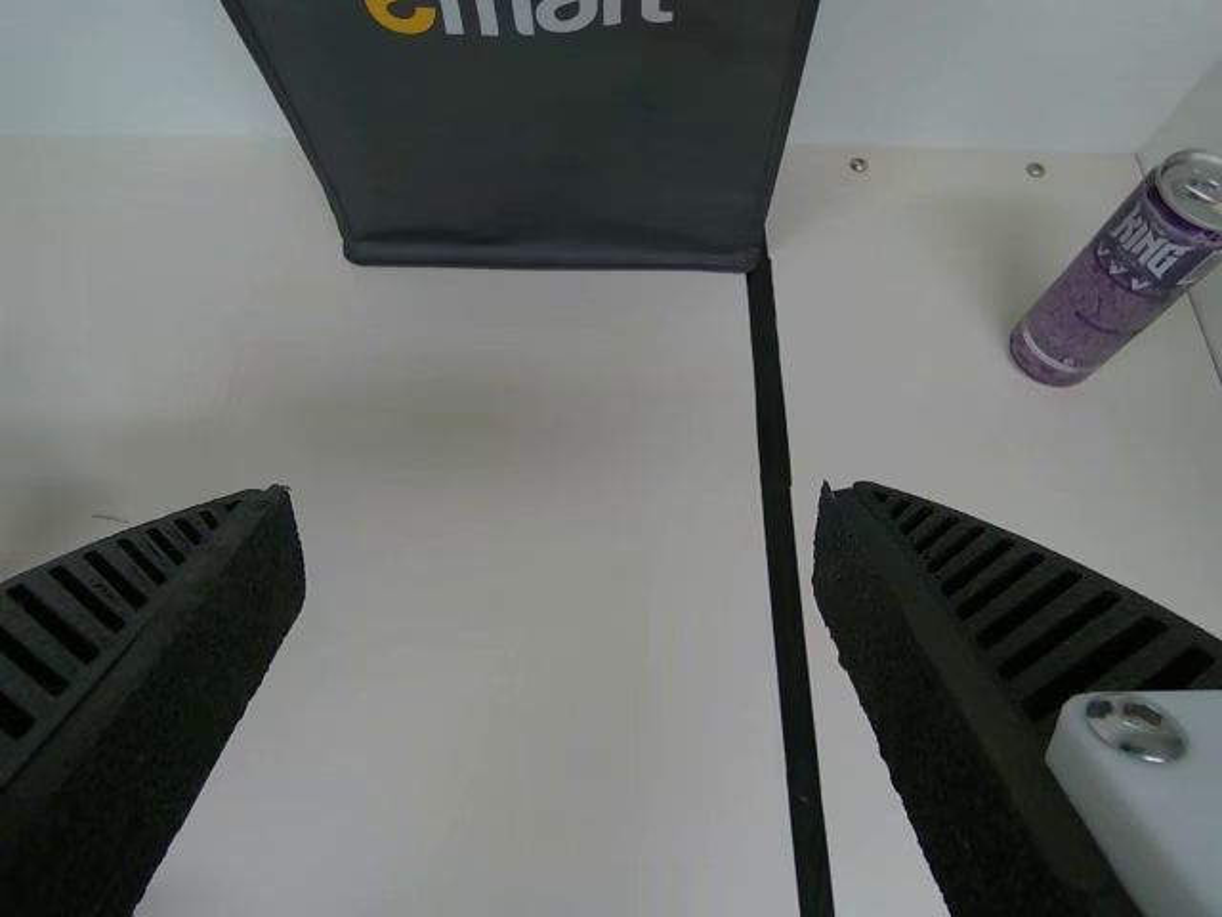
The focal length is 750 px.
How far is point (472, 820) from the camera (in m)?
0.385
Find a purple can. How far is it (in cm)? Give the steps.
Location: (1117, 277)
Endpoints: (1093, 239), (1169, 304)
Size in pixels = sqrt((1169 - 1093)^2 + (304 - 239)^2) = 100 px
Real size: about 5.3 cm
Depth = focal length * real size / size in pixels = 750 * 5.3 / 100 = 39.8 cm
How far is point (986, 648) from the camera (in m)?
0.080
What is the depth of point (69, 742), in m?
0.066
